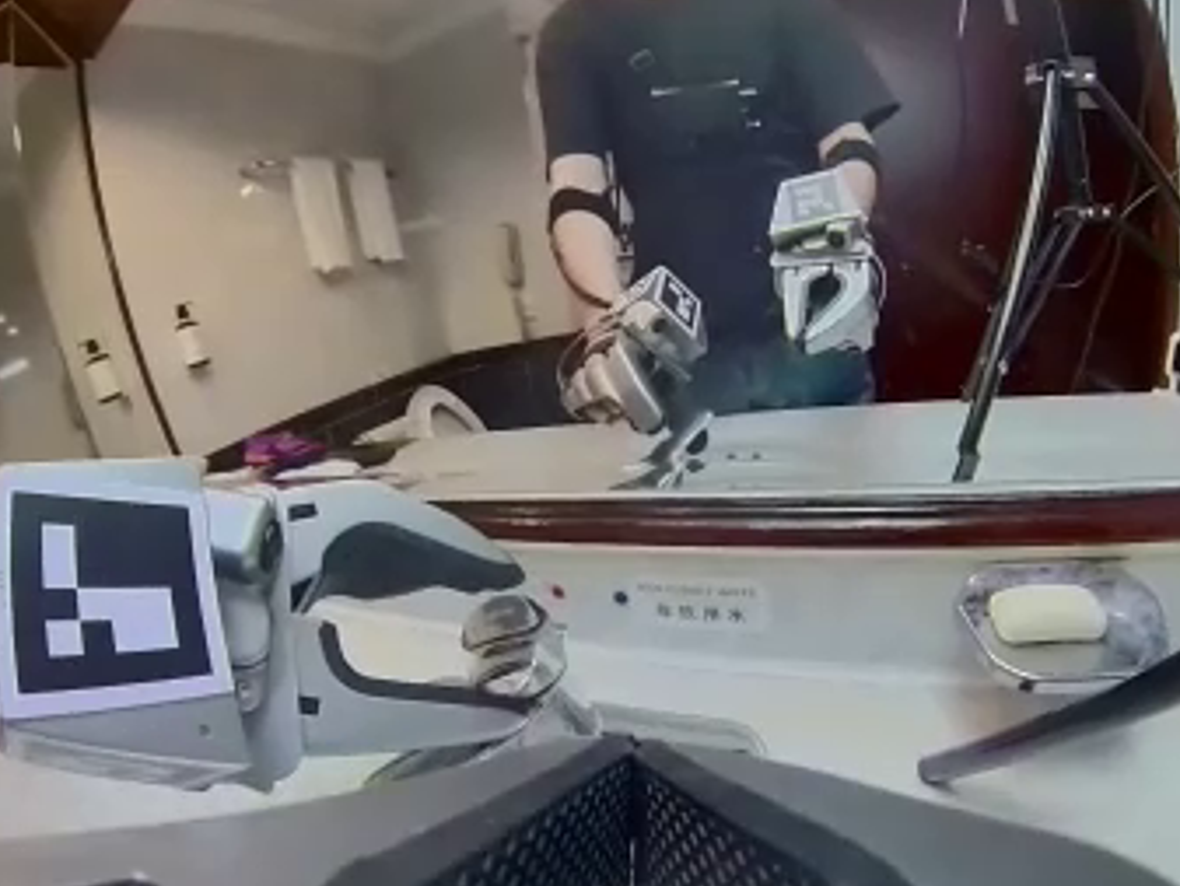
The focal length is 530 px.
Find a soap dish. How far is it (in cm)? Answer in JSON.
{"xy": [1059, 660], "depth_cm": 20.3}
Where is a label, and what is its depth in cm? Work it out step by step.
Pixel: (698, 604)
Edge pixels: (635, 605), (768, 605)
Apparent span = 768 - 635 = 133 px
True span ≈ 9.3 cm
Distance from the camera = focal length * true span / apparent span = 530 * 9.3 / 133 = 37.1 cm
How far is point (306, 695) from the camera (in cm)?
15.7
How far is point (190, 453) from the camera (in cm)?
114.5
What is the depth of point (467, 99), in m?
1.644
